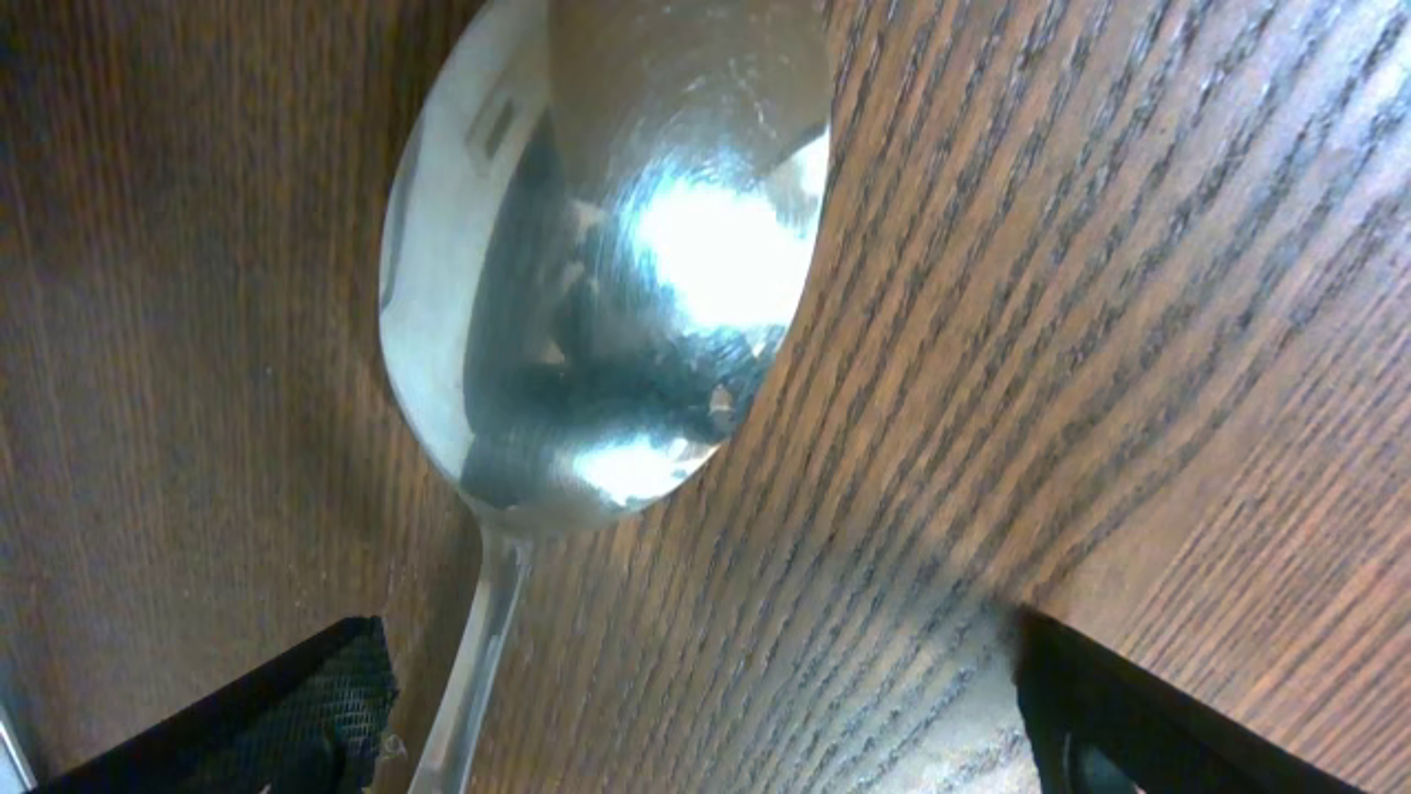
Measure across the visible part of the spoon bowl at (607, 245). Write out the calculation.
Actual size ≈ 4.2 cm
Edges: (380, 271), (808, 271)
Size in pixels = 808 - 380 = 428 px
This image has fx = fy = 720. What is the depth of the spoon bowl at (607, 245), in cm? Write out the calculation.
Depth = focal length × actual size / size in pixels = 720 × 4.2 / 428 = 7.1 cm
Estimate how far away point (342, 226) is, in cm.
8.4
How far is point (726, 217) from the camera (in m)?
0.07
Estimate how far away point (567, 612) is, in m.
0.10
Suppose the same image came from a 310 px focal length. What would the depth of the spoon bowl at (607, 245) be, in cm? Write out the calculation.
Depth = focal length × actual size / size in pixels = 310 × 4.2 / 428 = 3.0 cm
